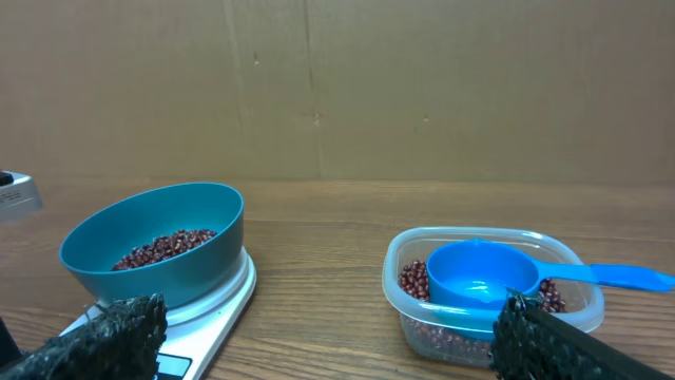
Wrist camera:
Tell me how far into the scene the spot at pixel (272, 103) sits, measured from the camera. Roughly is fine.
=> 62 cm
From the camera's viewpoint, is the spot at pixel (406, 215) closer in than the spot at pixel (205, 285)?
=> Nope
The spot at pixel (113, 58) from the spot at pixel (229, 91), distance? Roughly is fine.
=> 24 cm
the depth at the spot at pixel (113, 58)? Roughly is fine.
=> 64 cm
